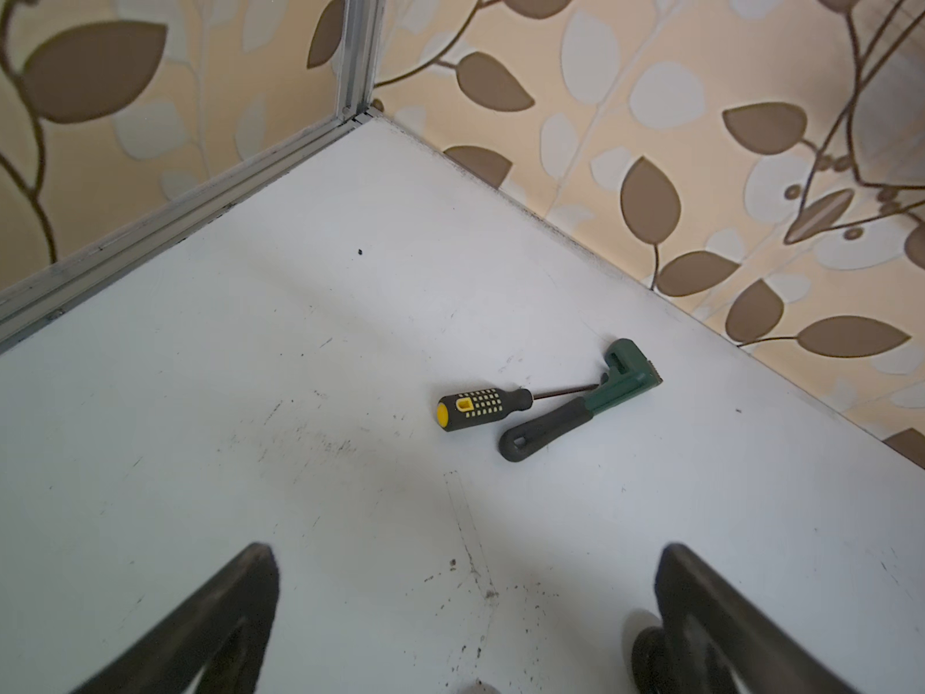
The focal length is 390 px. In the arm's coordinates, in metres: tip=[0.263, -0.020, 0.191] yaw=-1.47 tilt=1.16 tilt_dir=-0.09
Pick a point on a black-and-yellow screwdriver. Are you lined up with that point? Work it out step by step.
Black-and-yellow screwdriver: at (483, 405)
Going straight down, the gripper lands at: (341, 628)
Gap right in the picture ≈ 0.082 m
Gap up in the picture ≈ 0.141 m
Picture right, in the arm's axes = (cos(yaw), sin(yaw)) = (cos(-1.47), sin(-1.47)) = (0.101, -0.995)
Picture up, in the arm's axes = (-sin(yaw), cos(yaw)) = (0.995, 0.101)
Move = gap right * picture right + gap up * picture up = 0.082 * (0.101, -0.995) + 0.141 * (0.995, 0.101) = (0.149, -0.067) m
Goal = tip + move = (0.263, -0.020) + (0.149, -0.067) = (0.412, -0.087) m
Length of the move = sqrt(0.149^2 + (-0.067)^2) = 0.163 m
Lined up (within 0.02 m)? 0.163 >= 0.02, so no
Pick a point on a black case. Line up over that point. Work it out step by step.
Black case: at (647, 654)
Going straight down, the gripper lands at: (341, 628)
Gap right in the picture ≈ 0.207 m
Gap up in the picture ≈ -0.012 m
Picture right, in the arm's axes = (cos(yaw), sin(yaw)) = (cos(-1.47), sin(-1.47)) = (0.101, -0.995)
Picture up, in the arm's axes = (-sin(yaw), cos(yaw)) = (0.995, 0.101)
Move = gap right * picture right + gap up * picture up = 0.207 * (0.101, -0.995) + (-0.012) * (0.995, 0.101) = (0.009, -0.207) m
Goal = tip + move = (0.263, -0.020) + (0.009, -0.207) = (0.272, -0.227) m
Length of the move = sqrt(0.009^2 + (-0.207)^2) = 0.207 m
Lined up already (within 0.02 m)? 0.207 >= 0.02, so no
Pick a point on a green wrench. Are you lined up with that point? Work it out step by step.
Green wrench: at (575, 408)
Going straight down, the gripper lands at: (341, 628)
Gap right in the picture ≈ 0.181 m
Gap up in the picture ≈ 0.162 m
Picture right, in the arm's axes = (cos(yaw), sin(yaw)) = (cos(-1.47), sin(-1.47)) = (0.101, -0.995)
Picture up, in the arm's axes = (-sin(yaw), cos(yaw)) = (0.995, 0.101)
Move = gap right * picture right + gap up * picture up = 0.181 * (0.101, -0.995) + 0.162 * (0.995, 0.101) = (0.179, -0.164) m
Goal = tip + move = (0.263, -0.020) + (0.179, -0.164) = (0.442, -0.184) m
Length of the move = sqrt(0.179^2 + (-0.164)^2) = 0.243 m
Lined up (within 0.02 m)? 0.243 >= 0.02, so no
